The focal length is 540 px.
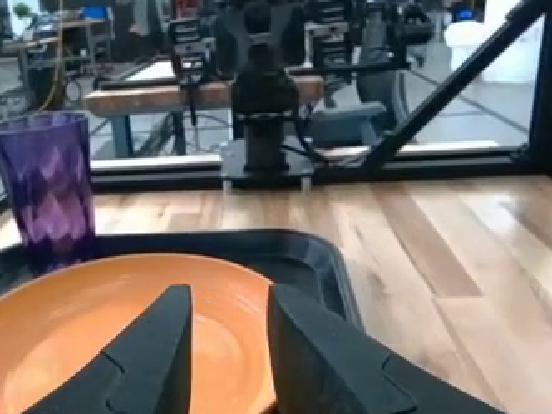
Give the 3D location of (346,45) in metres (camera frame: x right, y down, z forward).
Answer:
(0.068, -0.162, 0.564)

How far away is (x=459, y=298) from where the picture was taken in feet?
1.57

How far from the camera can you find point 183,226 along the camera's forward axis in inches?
25.25

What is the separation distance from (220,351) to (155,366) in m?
0.34

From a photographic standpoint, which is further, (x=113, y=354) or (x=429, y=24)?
(x=429, y=24)

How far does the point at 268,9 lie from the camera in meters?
0.55

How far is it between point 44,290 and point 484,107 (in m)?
4.20

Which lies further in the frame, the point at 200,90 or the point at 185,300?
the point at 200,90

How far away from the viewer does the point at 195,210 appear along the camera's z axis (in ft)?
2.26

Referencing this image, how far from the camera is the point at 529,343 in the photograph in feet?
1.36

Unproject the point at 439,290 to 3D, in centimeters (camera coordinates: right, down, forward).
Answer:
(13.8, 7.2, 49.0)

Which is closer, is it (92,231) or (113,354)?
(113,354)

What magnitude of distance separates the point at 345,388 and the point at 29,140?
441mm

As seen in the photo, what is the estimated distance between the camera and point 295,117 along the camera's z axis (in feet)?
2.43

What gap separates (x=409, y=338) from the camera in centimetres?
42.2

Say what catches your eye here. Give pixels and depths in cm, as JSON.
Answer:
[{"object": "plate", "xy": [50, 333], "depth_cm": 41.3}]

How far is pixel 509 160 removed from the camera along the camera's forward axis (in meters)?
0.77

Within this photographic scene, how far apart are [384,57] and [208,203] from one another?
132.2cm
